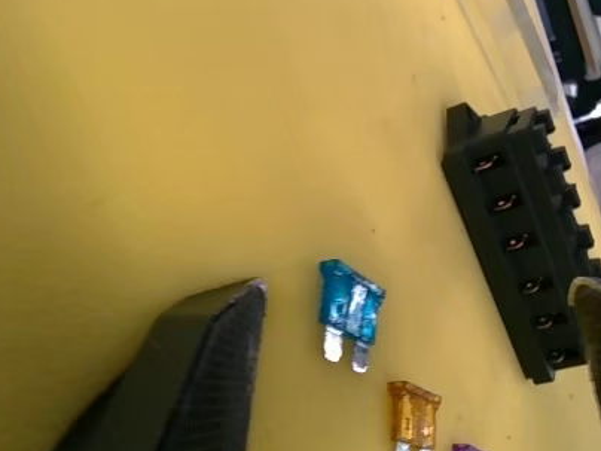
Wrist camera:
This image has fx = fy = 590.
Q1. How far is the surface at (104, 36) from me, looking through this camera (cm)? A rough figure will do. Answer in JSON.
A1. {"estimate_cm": 9}

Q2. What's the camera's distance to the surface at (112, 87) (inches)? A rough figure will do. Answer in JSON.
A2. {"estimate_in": 3}

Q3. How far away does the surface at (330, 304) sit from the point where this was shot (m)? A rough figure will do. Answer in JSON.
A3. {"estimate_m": 0.11}

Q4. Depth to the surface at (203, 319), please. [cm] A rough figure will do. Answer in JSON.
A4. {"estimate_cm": 8}

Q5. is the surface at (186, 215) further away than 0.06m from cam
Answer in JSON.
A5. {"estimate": true}

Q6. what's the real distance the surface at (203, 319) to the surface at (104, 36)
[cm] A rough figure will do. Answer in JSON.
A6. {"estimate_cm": 4}

